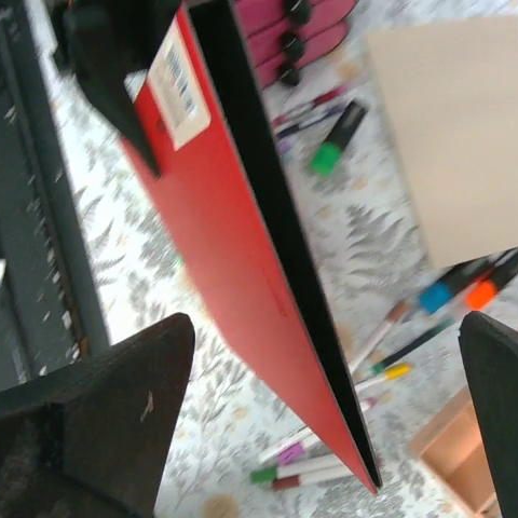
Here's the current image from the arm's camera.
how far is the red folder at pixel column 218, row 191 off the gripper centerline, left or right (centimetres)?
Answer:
5.3 cm left
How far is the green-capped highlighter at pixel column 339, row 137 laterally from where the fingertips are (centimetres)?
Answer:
1.2 cm right
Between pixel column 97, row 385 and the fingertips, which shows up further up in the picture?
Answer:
the fingertips
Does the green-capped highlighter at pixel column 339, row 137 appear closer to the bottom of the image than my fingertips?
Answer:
no
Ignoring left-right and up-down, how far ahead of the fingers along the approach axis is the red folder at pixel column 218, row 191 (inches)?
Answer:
3.6 in
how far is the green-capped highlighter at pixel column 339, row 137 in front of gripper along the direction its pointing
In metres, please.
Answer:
0.394 m
